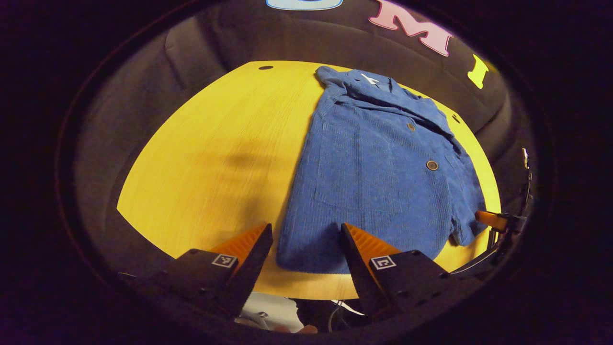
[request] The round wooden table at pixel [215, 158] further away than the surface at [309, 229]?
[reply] yes
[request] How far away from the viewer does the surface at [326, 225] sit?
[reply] 0.149 m
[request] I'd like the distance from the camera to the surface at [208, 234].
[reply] 0.142 m
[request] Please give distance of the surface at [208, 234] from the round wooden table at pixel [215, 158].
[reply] 0.122 m
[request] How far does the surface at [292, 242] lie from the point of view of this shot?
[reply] 0.136 m
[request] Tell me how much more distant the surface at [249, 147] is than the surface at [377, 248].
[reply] 0.117 m
